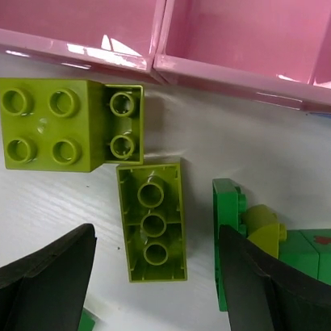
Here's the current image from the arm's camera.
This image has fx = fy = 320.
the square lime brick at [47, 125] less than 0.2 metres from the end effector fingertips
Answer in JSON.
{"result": true}
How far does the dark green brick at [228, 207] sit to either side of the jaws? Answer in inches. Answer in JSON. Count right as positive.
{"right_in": 1.3}
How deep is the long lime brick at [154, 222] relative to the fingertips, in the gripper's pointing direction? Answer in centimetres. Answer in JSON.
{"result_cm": 1.3}
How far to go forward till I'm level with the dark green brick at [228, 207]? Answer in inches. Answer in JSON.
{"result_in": 0.3}
